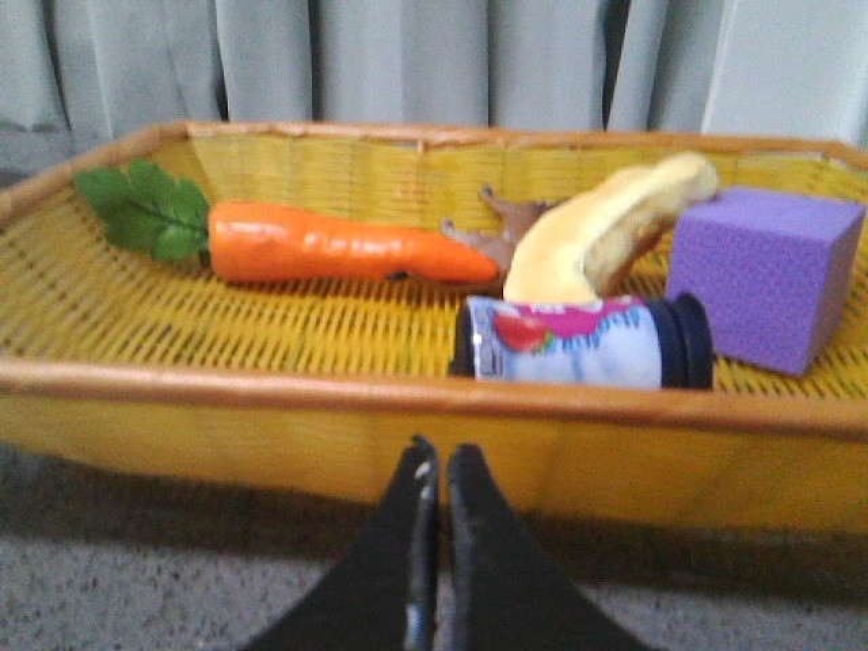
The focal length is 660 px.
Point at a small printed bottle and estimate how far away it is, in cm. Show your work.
Position in the image: (634, 342)
Opposite edges: (456, 337), (711, 342)
Span in pixels = sqrt((711 - 456)^2 + (342 - 337)^2) = 255 px
Real span: about 8.4 cm
Distance = focal length * real span / span in pixels = 660 * 8.4 / 255 = 21.7 cm
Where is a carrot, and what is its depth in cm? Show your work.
Position in the image: (261, 243)
Opposite edges: (209, 241), (457, 241)
Span in pixels = 457 - 209 = 248 px
Real span: about 12.0 cm
Distance = focal length * real span / span in pixels = 660 * 12.0 / 248 = 31.9 cm
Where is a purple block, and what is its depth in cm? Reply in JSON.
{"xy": [764, 257], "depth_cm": 26.6}
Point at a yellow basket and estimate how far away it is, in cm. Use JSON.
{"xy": [339, 345], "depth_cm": 29.2}
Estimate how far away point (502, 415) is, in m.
0.148
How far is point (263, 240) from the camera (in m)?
0.318
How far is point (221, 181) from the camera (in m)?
0.399
